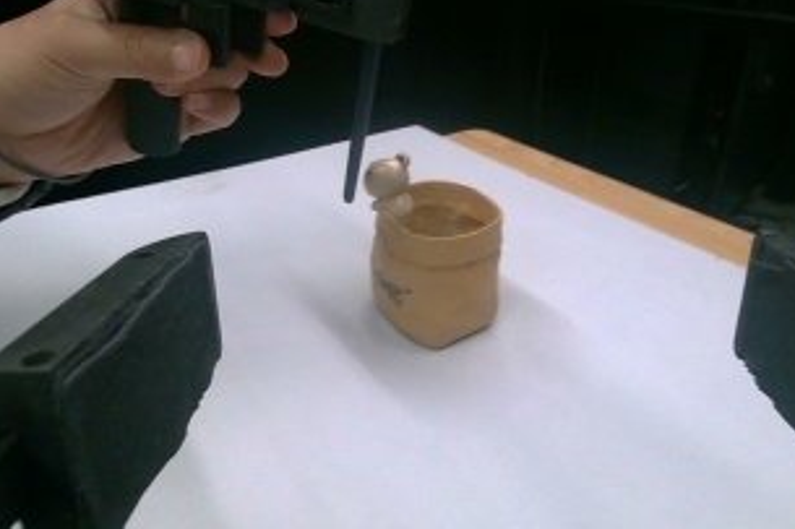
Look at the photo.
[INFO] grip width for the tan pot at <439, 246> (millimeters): 76
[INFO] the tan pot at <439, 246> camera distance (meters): 0.30
